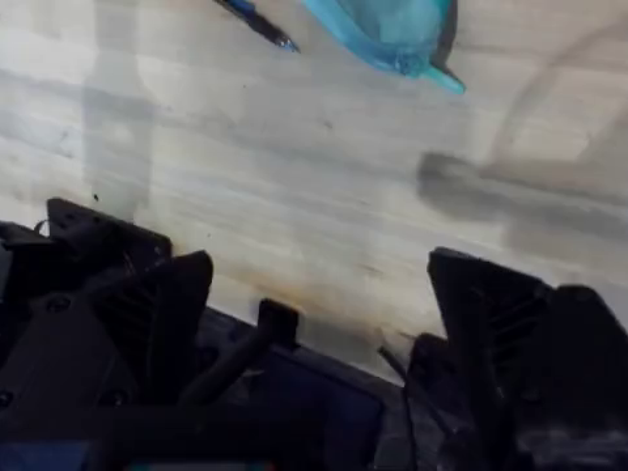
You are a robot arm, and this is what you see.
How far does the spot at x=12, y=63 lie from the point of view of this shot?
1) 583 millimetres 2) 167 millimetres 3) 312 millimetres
1
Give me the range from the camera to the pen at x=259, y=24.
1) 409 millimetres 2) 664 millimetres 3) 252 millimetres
1
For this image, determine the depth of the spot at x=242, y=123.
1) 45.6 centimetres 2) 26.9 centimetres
1
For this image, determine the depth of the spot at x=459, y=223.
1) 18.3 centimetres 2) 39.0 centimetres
2
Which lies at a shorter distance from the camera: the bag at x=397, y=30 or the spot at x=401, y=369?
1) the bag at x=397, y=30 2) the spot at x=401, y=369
1
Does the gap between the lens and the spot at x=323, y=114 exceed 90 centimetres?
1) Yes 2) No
2
